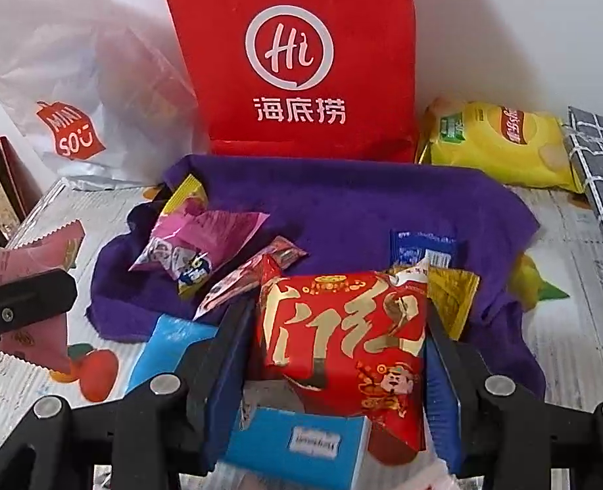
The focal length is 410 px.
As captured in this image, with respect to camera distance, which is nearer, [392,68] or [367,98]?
[392,68]

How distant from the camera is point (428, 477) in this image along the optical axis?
0.201 m

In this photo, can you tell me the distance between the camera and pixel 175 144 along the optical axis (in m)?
0.447

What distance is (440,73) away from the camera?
0.431 metres

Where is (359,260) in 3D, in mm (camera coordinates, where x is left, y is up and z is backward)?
(-50, -14, -350)

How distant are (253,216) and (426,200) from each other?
0.540 ft

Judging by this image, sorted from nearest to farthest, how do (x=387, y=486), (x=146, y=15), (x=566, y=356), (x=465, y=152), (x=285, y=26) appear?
(x=387, y=486), (x=566, y=356), (x=285, y=26), (x=465, y=152), (x=146, y=15)

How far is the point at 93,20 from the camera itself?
13.22 inches

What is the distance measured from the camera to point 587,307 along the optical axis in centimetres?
27.3

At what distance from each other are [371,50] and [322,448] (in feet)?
0.976

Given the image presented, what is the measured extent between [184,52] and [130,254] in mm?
202

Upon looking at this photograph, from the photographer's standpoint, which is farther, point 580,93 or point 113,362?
point 580,93

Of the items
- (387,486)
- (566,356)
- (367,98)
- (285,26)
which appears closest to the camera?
(387,486)

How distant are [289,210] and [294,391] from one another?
0.316m

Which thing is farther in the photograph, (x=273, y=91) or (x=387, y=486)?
(x=273, y=91)

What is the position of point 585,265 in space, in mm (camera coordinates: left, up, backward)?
(-256, -25, -303)

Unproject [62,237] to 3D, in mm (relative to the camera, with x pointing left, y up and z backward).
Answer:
(117, 1, -173)

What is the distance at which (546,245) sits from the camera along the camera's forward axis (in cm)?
32.4

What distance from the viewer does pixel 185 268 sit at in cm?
33.2

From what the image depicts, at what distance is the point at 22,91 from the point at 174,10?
8.15 inches

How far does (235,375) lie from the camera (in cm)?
9.5

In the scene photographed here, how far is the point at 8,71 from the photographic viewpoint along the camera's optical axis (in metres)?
0.314

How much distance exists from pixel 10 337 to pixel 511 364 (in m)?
0.282
